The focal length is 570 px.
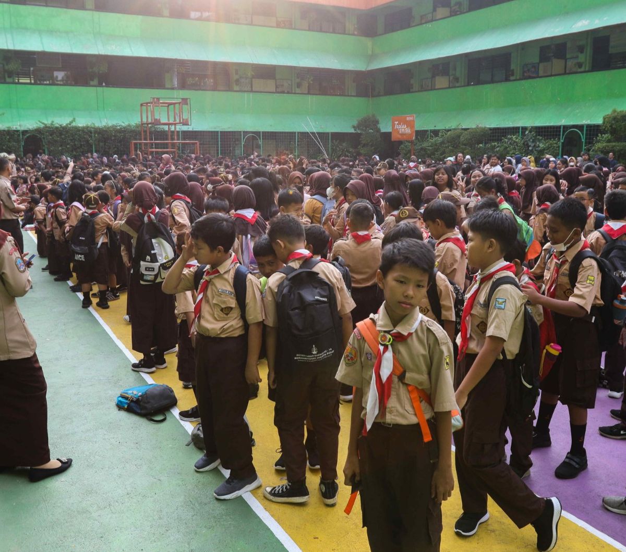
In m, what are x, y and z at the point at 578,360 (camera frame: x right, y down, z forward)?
(1.66, 0.53, 3.56)

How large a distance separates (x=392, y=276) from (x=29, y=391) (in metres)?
2.60

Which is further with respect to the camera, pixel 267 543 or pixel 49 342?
pixel 49 342

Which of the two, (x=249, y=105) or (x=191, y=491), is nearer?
(x=191, y=491)

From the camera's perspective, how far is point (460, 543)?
307 cm

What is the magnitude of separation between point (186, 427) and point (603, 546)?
2.93 metres

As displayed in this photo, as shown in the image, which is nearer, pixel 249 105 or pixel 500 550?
pixel 500 550

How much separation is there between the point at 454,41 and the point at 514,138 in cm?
739

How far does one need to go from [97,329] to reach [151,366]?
5.47 ft

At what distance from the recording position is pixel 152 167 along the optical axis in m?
14.5

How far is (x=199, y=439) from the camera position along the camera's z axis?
4.05 metres

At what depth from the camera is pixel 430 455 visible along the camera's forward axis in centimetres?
233

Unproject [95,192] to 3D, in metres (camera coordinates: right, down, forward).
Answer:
(-3.38, -1.30, 8.84)

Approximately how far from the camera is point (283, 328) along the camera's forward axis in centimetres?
320

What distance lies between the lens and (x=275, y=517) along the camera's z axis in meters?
3.31

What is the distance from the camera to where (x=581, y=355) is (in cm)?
356

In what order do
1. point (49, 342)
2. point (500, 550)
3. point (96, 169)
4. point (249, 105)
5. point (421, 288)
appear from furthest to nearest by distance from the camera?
point (249, 105), point (96, 169), point (49, 342), point (500, 550), point (421, 288)

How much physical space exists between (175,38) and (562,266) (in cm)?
2780

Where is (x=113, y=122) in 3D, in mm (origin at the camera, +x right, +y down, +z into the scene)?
(-9145, -7071, 26156)

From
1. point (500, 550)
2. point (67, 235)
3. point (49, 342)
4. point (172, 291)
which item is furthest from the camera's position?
point (67, 235)

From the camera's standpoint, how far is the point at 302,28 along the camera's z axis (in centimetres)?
3177

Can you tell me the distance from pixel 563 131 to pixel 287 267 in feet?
68.9

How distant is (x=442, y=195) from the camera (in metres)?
5.95
